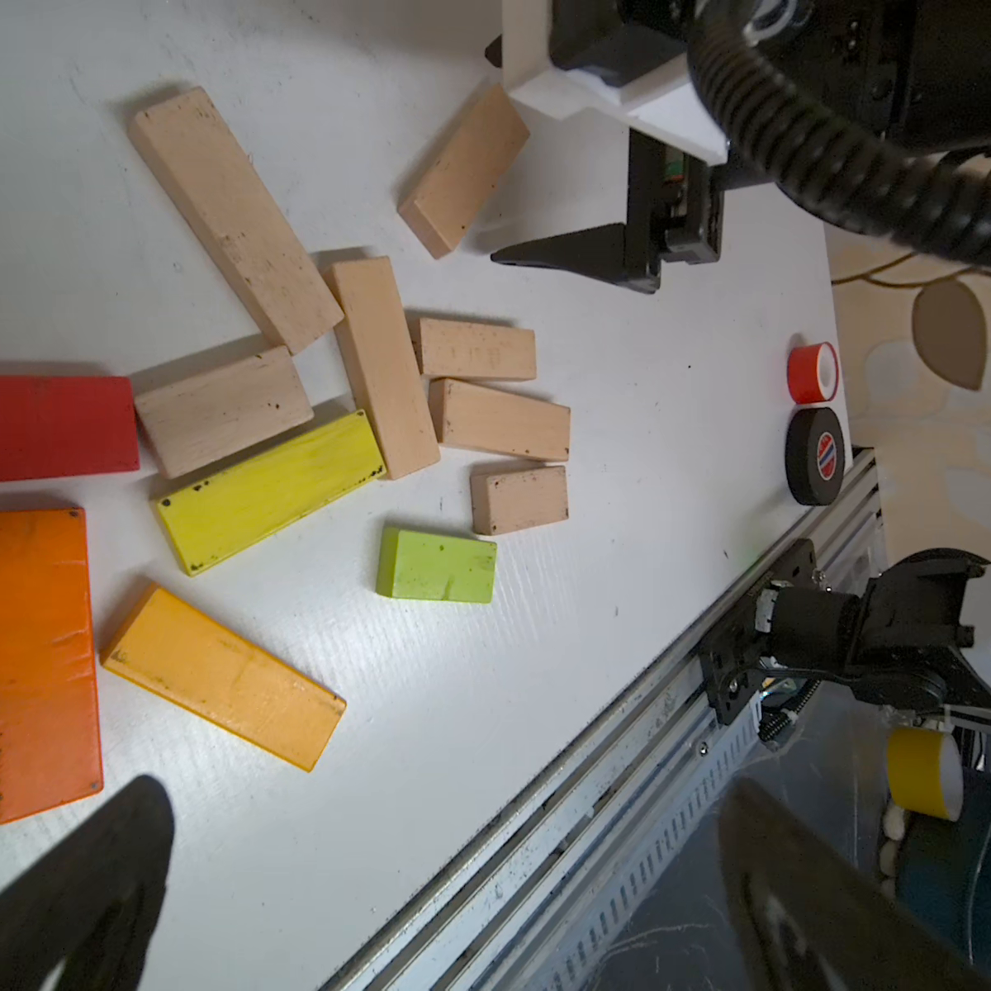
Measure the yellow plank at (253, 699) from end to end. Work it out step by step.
Actual span ~ 8.8 cm
Endpoints: (125, 623), (326, 743)
Span in the image = sqrt((326 - 125)**2 + (743 - 623)**2) = 234 px
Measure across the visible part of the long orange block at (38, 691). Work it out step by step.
Actual span ~ 8.7 cm
Endpoints: (26, 512), (47, 809)
Span in the image = sqrt((47 - 26)**2 + (809 - 512)**2) = 298 px
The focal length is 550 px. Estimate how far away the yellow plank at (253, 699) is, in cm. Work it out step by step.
Depth = focal length * actual span / span in the image = 550 * 8.8 / 234 = 20.7 cm
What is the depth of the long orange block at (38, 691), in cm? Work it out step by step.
Depth = focal length * actual span / span in the image = 550 * 8.7 / 298 = 16.1 cm
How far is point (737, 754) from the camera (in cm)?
44.5
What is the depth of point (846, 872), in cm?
7.1
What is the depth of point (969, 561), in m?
0.379
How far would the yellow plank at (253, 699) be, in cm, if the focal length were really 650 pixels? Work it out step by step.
Depth = focal length * actual span / span in the image = 650 * 8.8 / 234 = 24.4 cm
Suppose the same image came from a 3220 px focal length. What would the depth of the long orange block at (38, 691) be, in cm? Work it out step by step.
Depth = focal length * actual span / span in the image = 3220 * 8.7 / 298 = 94.0 cm
